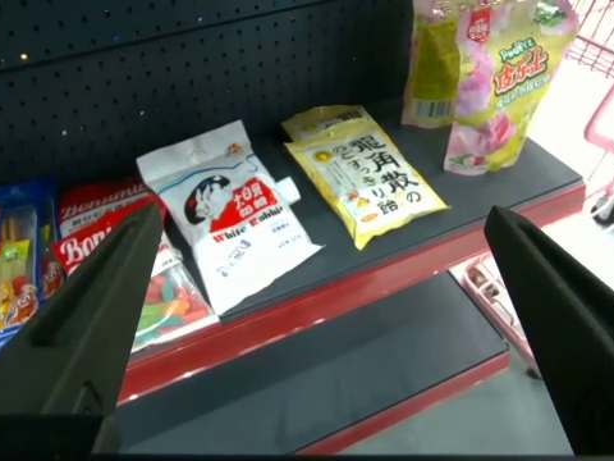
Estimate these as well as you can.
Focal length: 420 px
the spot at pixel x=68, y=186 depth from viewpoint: 21.9 in.
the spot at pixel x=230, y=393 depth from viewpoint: 29.6 in.
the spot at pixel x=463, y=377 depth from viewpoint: 31.6 in.
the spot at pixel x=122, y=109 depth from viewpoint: 20.7 in.
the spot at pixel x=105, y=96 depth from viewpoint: 19.9 in.
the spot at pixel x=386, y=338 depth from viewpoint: 32.5 in.
